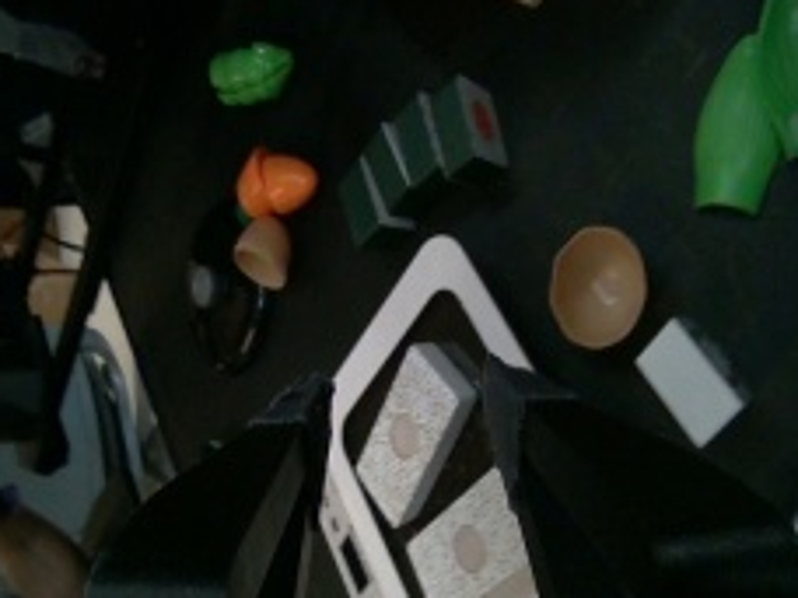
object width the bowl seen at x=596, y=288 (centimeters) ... 4.2
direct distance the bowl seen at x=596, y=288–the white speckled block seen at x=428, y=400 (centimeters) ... 9.4
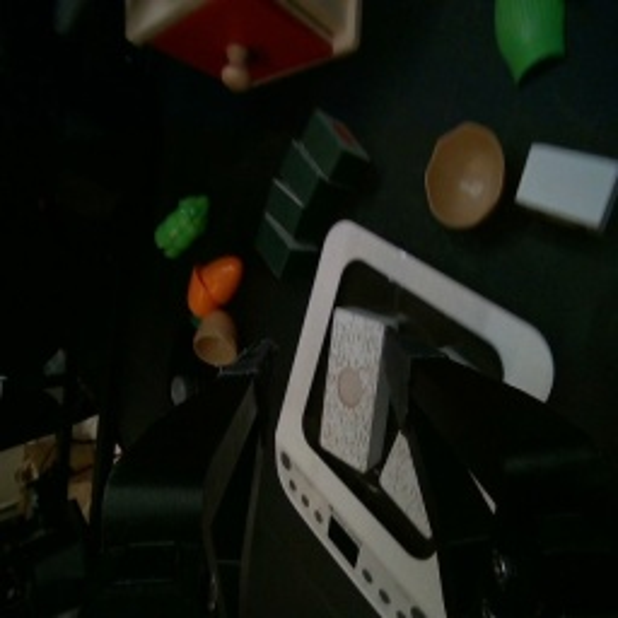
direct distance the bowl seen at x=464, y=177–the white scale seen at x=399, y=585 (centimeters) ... 19.9
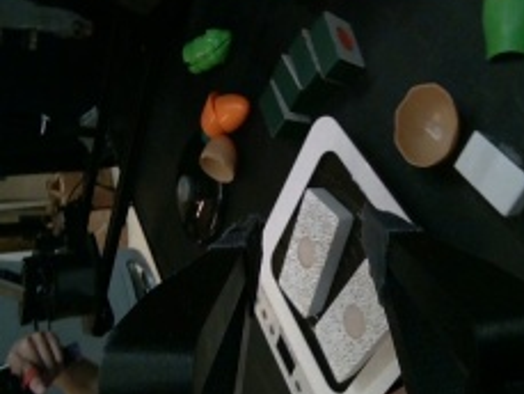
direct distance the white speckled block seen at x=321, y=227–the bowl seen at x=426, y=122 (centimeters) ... 9.6
